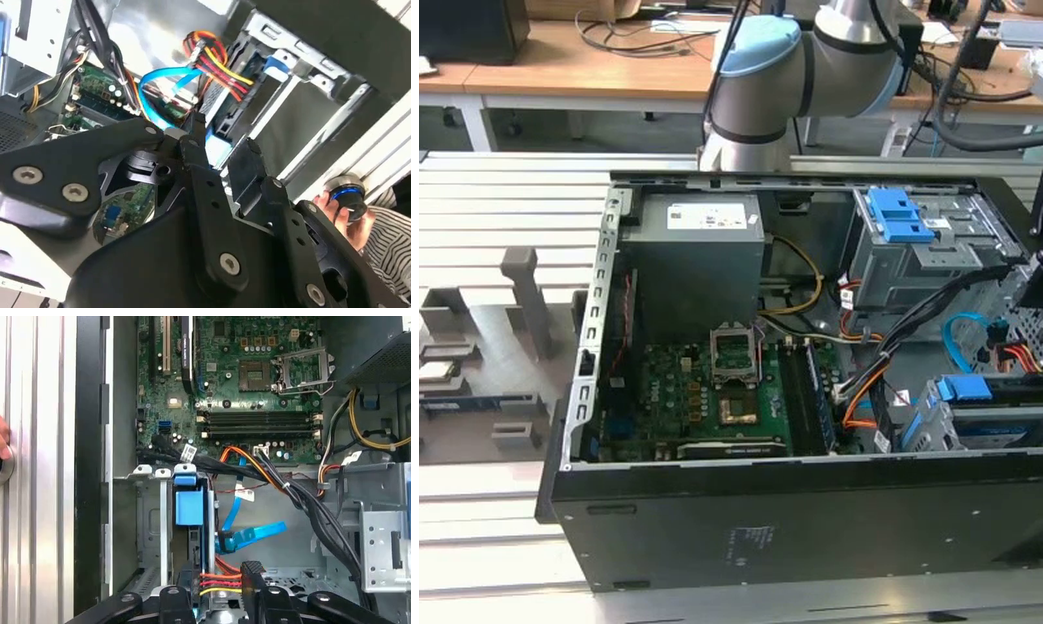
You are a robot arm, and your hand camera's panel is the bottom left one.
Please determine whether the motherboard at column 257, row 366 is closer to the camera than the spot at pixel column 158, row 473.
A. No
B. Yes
A.
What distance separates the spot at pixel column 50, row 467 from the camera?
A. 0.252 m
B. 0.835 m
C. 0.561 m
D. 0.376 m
D.
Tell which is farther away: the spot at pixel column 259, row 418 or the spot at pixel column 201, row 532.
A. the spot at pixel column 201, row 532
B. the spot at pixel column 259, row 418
B.
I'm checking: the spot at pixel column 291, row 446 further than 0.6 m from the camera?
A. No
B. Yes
A.
